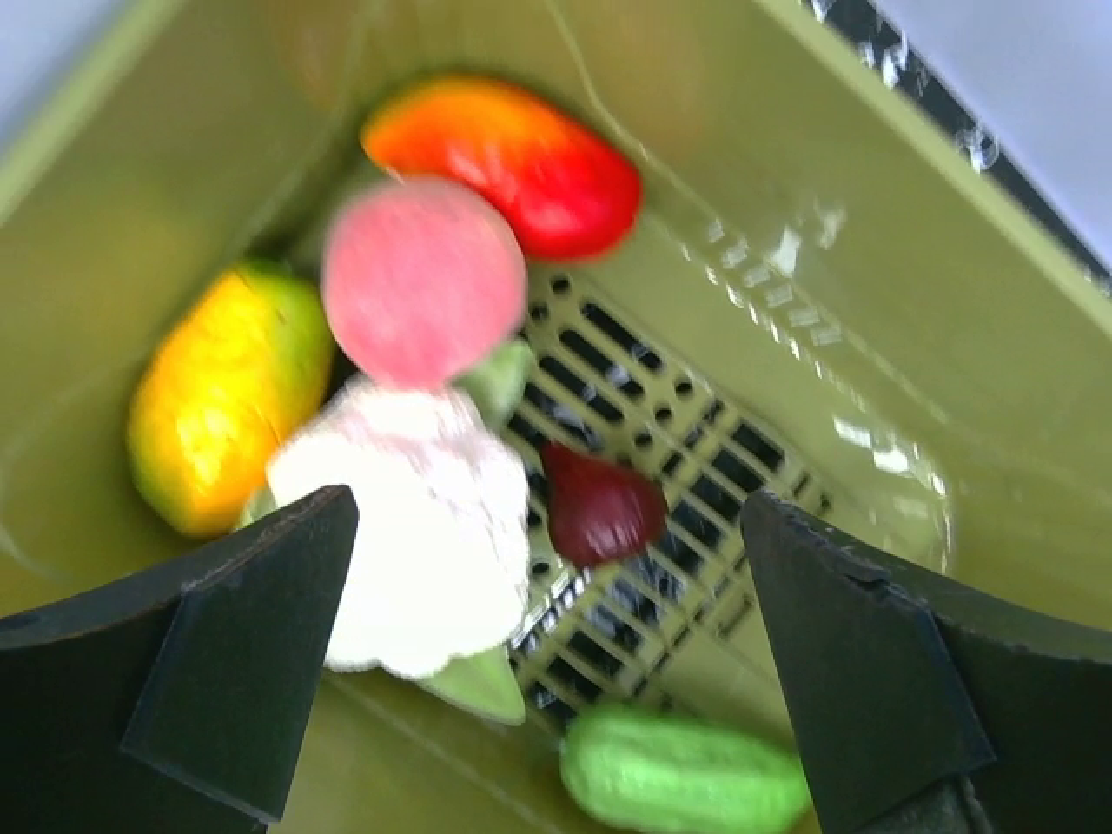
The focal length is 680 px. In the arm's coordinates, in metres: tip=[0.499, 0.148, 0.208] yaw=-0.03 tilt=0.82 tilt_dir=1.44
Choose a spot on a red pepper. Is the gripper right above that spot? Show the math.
Red pepper: pixel (565, 190)
Spot straight below the gripper: (517, 455)
Gap right in the image: about 0.017 m
Gap up in the image: about 0.104 m
Image right, in the arm's axes = (cos(yaw), sin(yaw)) = (cos(-0.03), sin(-0.03)) = (1.000, -0.030)
Image up, in the arm's axes = (-sin(yaw), cos(yaw)) = (0.030, 1.000)
Move = gap right * image right + gap up * image up = 0.017 * (1.000, -0.030) + 0.104 * (0.030, 1.000) = (0.020, 0.103) m
Target = tip + move = (0.499, 0.148) + (0.020, 0.103) = (0.519, 0.251) m
Length of the move = sqrt(0.020^2 + 0.103^2) = 0.105 m
Lined up (within 0.02 m)? 0.105 >= 0.02, so no
